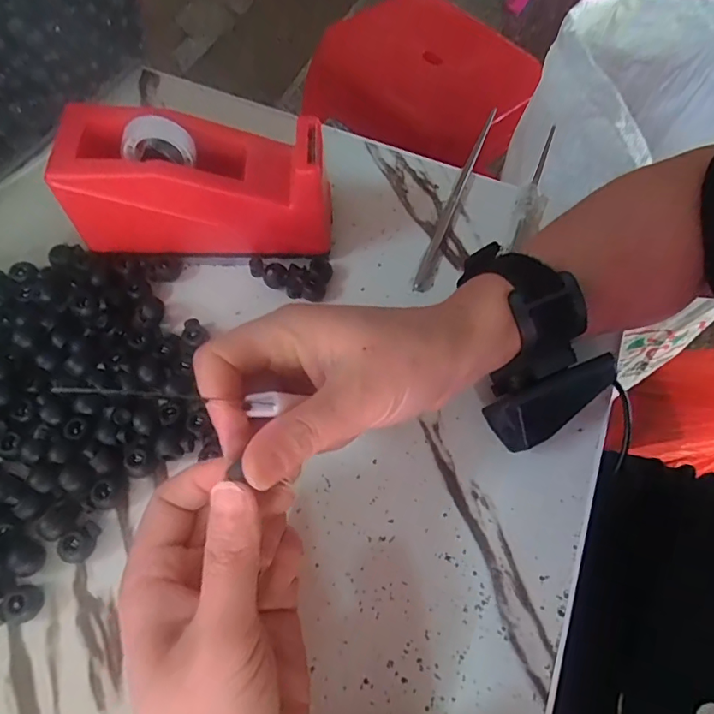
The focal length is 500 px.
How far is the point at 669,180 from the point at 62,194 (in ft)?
1.112

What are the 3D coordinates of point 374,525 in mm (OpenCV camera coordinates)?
(9, 86, 257)

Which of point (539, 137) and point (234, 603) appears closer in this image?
point (234, 603)

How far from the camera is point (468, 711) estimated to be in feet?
0.736

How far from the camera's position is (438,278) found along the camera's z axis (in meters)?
0.324

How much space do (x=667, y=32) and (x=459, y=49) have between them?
0.940 feet

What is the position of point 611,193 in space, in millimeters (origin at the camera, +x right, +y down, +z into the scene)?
(149, -96, 294)

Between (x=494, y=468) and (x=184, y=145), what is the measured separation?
9.62 inches

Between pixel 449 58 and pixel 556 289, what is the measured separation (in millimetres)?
688

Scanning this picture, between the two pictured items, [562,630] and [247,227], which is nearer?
[562,630]

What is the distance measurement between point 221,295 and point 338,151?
14.1 centimetres

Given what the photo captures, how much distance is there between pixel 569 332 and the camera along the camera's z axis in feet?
0.802

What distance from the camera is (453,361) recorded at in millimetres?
213

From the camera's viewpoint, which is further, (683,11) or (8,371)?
(683,11)

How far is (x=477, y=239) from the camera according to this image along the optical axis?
342 mm

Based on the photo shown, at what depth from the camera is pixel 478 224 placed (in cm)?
34.5

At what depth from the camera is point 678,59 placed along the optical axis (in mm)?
611

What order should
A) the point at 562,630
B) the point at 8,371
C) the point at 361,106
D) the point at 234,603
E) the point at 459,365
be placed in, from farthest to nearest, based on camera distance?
the point at 361,106 → the point at 8,371 → the point at 562,630 → the point at 459,365 → the point at 234,603

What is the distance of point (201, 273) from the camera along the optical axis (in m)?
0.319

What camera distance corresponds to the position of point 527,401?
0.812 ft

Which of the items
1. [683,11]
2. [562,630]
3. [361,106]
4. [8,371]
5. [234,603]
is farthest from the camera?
[361,106]

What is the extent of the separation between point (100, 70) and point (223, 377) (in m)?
0.289

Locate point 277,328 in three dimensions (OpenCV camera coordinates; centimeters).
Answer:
(-3.2, -1.2, 20.3)
